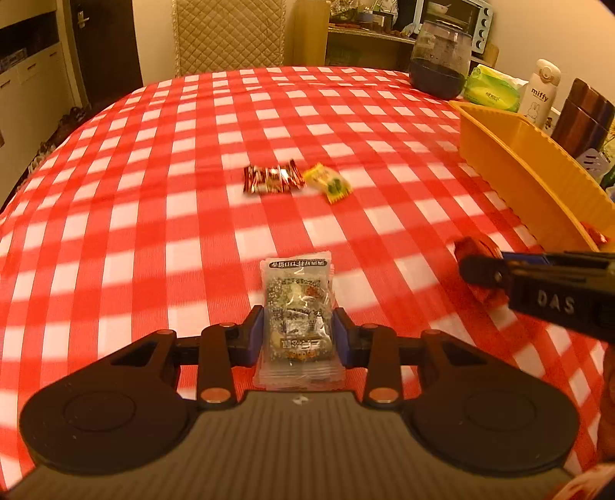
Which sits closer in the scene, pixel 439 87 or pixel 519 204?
pixel 519 204

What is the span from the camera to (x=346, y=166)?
0.281 m

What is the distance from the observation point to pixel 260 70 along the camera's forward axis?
0.499 m

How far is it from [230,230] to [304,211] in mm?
63

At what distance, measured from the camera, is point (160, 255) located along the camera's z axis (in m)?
0.197

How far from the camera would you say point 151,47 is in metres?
0.934

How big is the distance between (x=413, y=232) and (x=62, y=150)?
474mm

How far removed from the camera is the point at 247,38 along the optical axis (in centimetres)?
87.6

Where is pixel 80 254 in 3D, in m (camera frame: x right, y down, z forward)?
(-0.184, 0.010, 0.190)

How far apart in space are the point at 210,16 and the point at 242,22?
12.6cm

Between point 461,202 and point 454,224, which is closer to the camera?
point 454,224

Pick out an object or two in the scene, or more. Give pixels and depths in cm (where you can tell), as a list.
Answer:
- clear snack packet (298, 304)
- red-and-white candy (272, 179): 24.5 cm
- yellow candy (329, 185): 24.4 cm

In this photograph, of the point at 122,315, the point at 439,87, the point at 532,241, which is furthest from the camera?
the point at 439,87

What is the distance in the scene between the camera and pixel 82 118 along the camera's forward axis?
1920mm

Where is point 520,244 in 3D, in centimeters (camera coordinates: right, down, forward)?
(22.7, 0.2, 23.2)

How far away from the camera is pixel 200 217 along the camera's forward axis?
22.4 centimetres

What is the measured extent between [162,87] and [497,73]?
0.732 m

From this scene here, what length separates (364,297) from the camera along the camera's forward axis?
7.39 inches
